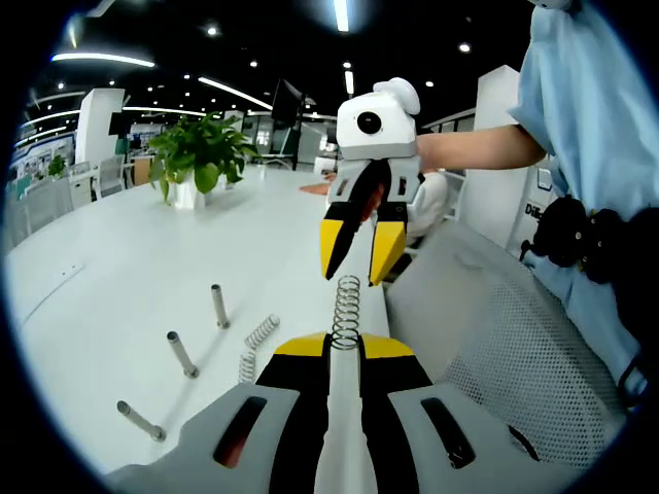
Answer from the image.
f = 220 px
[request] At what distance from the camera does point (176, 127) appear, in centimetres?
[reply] Approximately 46.9 cm.
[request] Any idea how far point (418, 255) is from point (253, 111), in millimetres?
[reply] Approximately 6698 mm.
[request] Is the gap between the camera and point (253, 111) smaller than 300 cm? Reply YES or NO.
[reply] NO.
